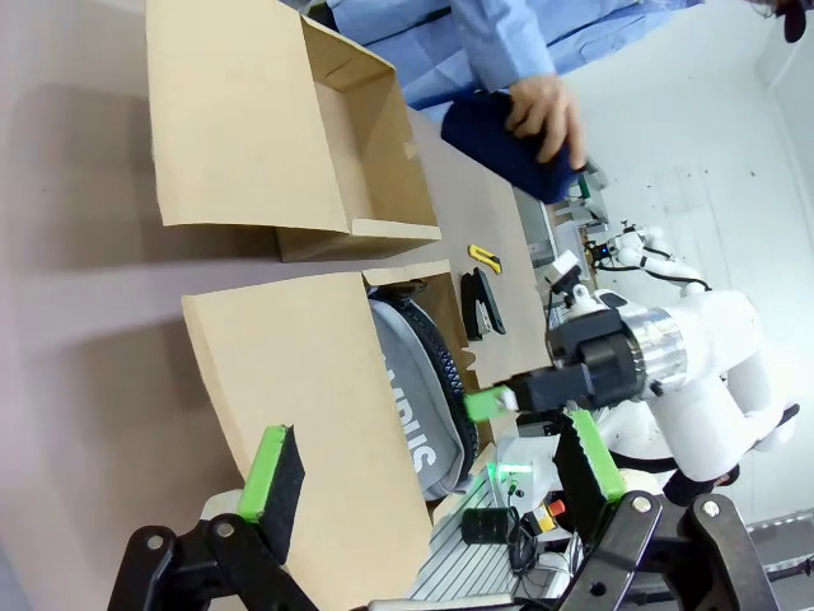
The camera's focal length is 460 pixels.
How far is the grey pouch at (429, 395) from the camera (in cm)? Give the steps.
Physical span ≈ 19.7 cm
Edge pixels: (400, 296), (458, 490)
Span in the image = sqrt((458 - 400)^2 + (490 - 296)^2) = 202 px
Distance = focal length * physical span / span in the image = 460 * 19.7 / 202 = 44.9 cm
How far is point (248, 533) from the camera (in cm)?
9.0
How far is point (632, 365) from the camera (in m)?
0.384
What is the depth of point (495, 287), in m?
0.903
